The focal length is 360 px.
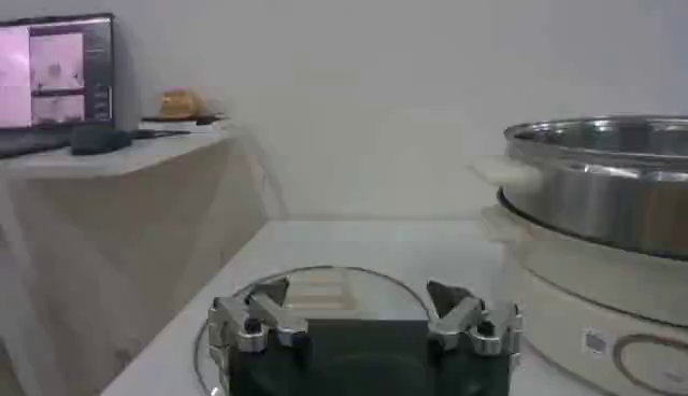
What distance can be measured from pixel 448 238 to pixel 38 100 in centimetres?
95.0

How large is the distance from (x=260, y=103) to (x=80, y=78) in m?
0.418

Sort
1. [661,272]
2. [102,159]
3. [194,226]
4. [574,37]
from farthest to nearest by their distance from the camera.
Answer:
[194,226]
[574,37]
[102,159]
[661,272]

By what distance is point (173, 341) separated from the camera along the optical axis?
42.7cm

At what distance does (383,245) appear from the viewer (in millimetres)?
648

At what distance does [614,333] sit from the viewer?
30.3cm

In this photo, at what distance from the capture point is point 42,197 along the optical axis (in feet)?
3.058

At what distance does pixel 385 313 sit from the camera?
17.99 inches

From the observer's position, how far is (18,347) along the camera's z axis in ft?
3.095

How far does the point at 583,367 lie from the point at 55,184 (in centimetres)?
115.6

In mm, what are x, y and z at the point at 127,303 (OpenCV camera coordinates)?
(-600, 279, 972)

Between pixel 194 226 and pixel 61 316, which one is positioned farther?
pixel 61 316

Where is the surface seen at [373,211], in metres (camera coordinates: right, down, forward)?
(0.062, 0.019, 0.771)

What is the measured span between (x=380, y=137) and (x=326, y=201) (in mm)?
184

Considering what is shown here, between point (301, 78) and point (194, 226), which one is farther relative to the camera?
point (194, 226)

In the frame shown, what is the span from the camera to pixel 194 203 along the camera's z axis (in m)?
0.853

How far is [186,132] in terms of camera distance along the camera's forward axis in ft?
2.286

